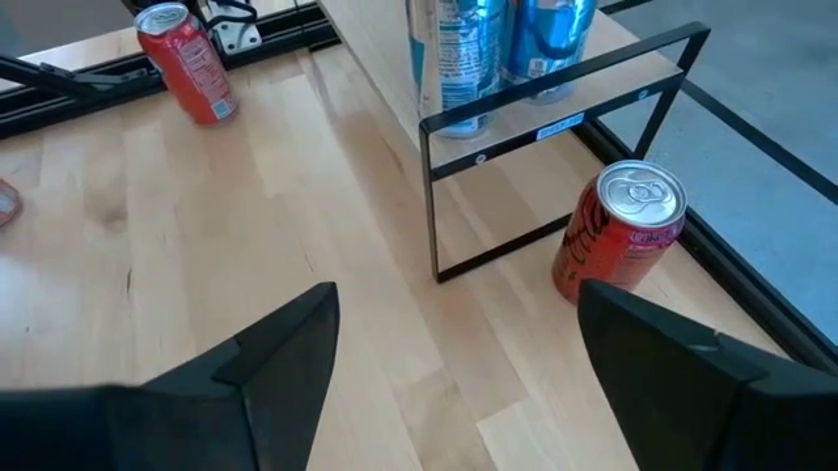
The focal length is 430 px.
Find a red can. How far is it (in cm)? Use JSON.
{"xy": [173, 37], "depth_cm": 42.3}
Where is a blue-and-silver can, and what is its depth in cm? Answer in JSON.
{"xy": [547, 24], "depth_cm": 24.2}
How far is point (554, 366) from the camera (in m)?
0.332
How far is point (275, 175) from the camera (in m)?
0.465
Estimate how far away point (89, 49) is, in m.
0.636
